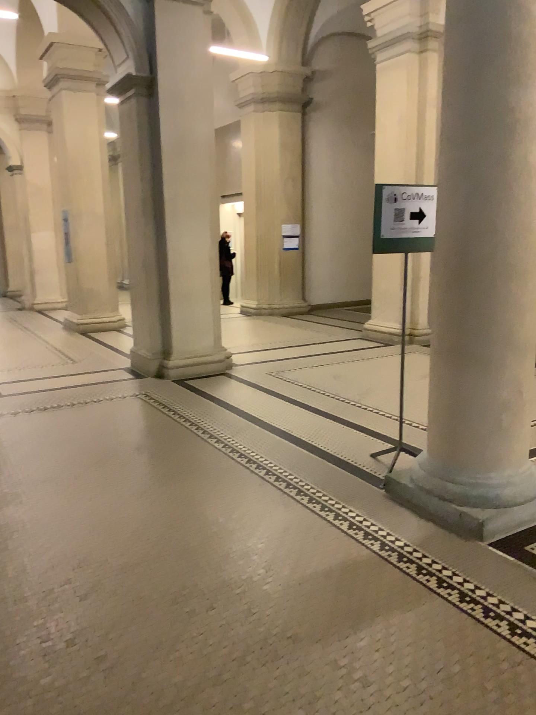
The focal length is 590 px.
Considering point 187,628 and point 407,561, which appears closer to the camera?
point 187,628

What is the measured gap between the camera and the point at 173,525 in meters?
3.19

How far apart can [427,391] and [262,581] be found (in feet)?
4.54

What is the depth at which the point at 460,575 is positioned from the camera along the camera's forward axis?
8.77ft

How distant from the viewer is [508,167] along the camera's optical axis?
2816 millimetres

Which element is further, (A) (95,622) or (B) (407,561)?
(B) (407,561)

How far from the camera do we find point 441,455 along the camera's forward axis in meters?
3.30

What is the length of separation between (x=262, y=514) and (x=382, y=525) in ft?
2.16

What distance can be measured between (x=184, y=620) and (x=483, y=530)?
5.11 ft

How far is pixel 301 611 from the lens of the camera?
2.44 m

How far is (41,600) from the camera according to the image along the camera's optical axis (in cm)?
254

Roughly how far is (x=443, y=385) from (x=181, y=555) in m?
1.64

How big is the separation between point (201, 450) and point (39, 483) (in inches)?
44.5

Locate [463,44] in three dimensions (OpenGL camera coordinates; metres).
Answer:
(0.96, 1.49, -2.91)

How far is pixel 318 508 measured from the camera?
133 inches

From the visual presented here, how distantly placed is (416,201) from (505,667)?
2489mm

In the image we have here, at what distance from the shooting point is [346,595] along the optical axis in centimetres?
255

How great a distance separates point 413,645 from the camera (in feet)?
7.30

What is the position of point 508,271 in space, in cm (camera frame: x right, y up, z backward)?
(118, 39, -291)

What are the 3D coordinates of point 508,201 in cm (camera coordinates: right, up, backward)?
(116, 71, -284)
